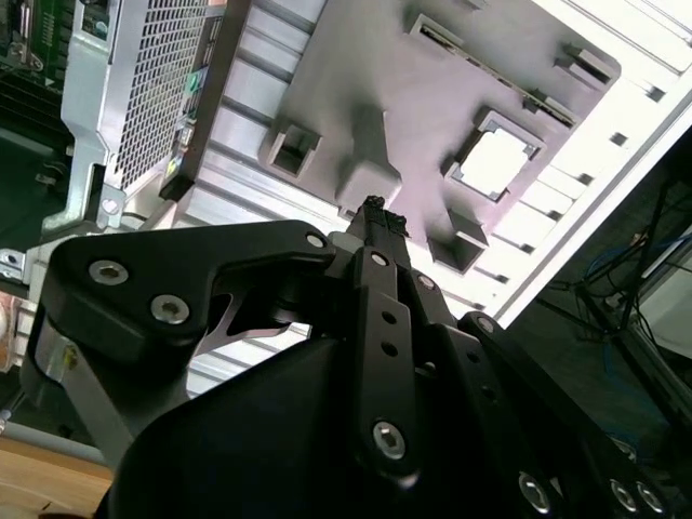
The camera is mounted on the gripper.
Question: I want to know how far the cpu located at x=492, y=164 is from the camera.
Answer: 34.6 cm

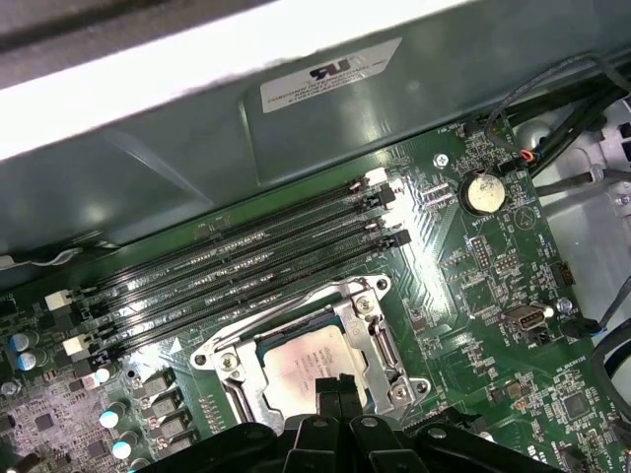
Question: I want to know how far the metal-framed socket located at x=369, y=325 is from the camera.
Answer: 18.9 cm

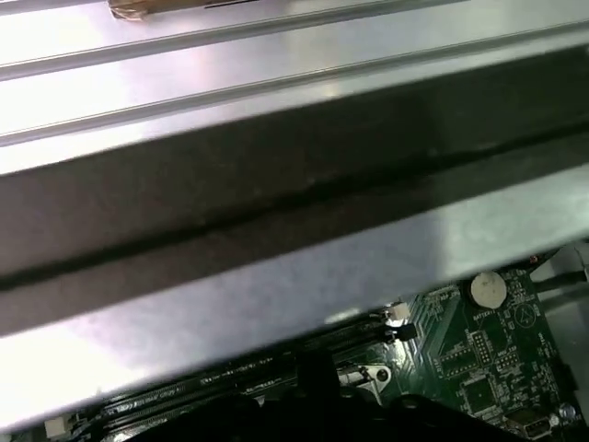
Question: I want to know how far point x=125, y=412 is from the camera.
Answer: 15.8 cm

